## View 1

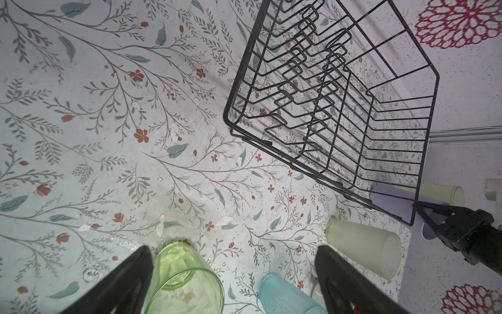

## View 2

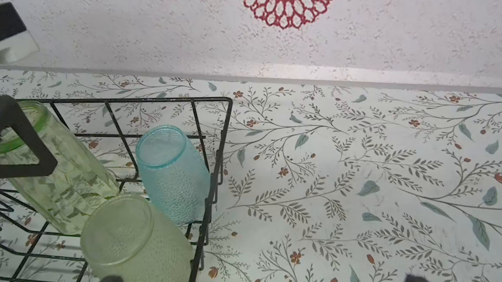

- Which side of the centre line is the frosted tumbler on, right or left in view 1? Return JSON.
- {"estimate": "right"}
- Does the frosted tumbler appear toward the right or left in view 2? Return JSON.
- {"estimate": "left"}
